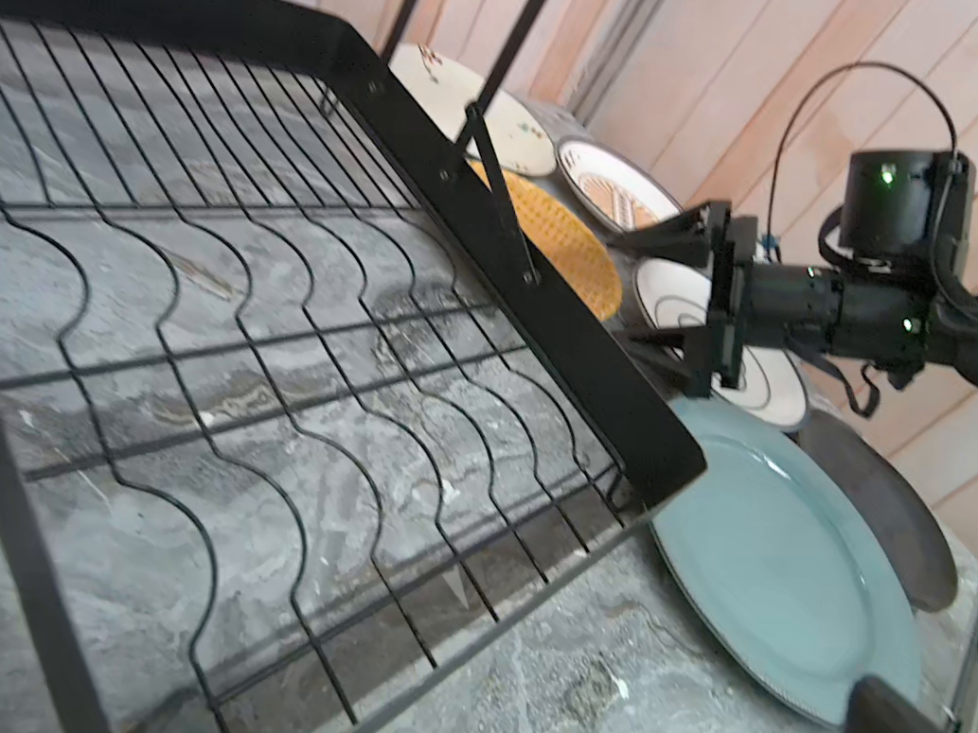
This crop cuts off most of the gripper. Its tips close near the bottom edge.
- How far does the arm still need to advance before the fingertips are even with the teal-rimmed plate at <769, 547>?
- Approx. 10.5 inches.
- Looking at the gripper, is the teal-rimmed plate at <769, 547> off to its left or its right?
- My answer: right.
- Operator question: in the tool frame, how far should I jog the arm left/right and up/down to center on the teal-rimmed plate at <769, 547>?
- Shift 6.6 inches to the right and 8.4 inches down.
